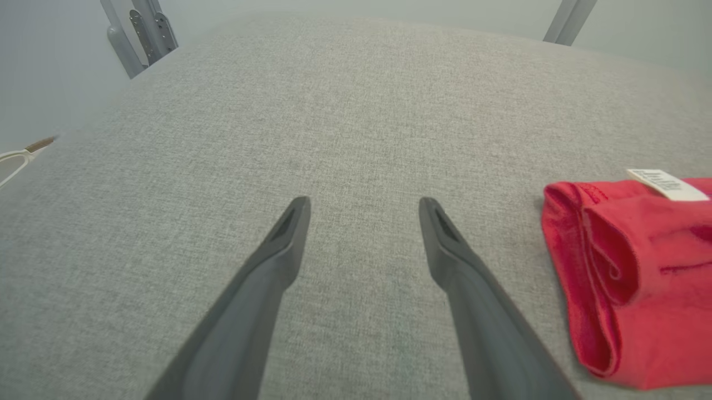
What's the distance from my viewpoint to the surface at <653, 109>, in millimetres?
234mm.
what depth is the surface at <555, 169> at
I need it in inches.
7.0in.
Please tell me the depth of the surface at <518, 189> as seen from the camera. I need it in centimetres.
16.7cm.
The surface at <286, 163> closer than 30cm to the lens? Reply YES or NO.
YES.
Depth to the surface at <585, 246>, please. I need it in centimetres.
12.9cm.
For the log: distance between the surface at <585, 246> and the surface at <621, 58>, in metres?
0.354m.
